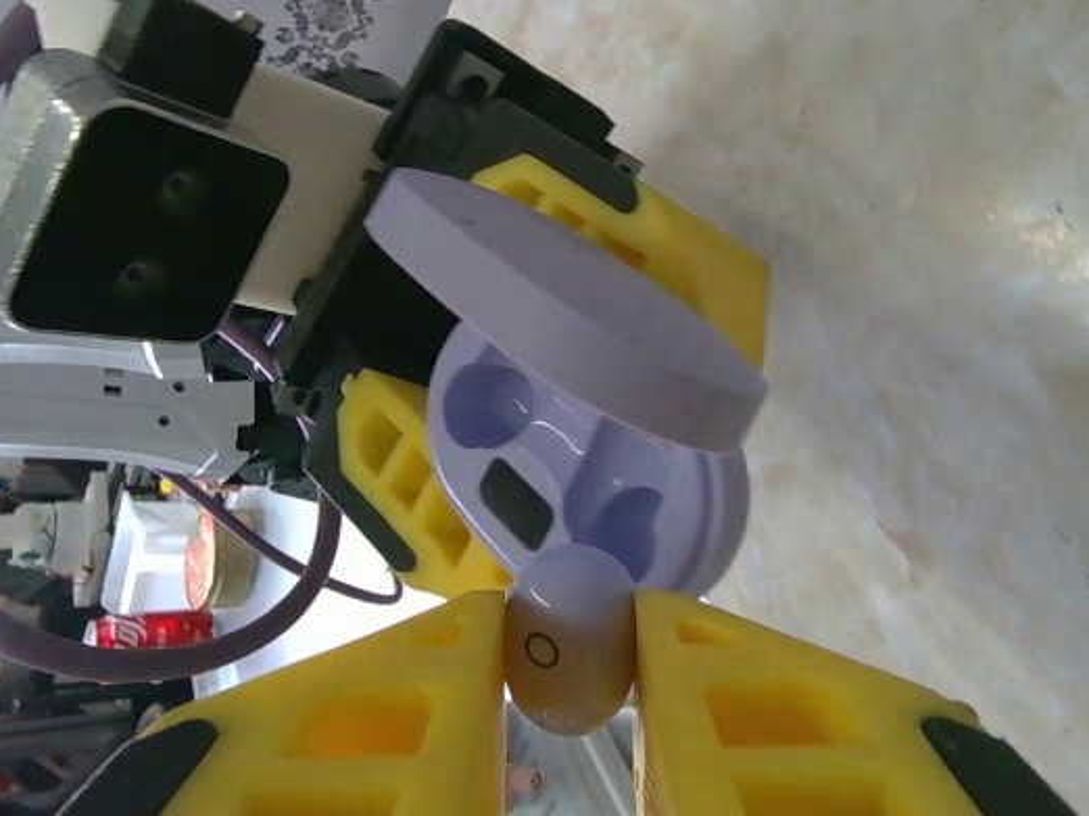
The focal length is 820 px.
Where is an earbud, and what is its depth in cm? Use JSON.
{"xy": [564, 652], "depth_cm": 8.5}
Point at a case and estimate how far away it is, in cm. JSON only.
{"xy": [595, 464], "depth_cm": 12.0}
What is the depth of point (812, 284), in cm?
33.9
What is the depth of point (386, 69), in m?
0.708
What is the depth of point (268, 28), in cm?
64.8
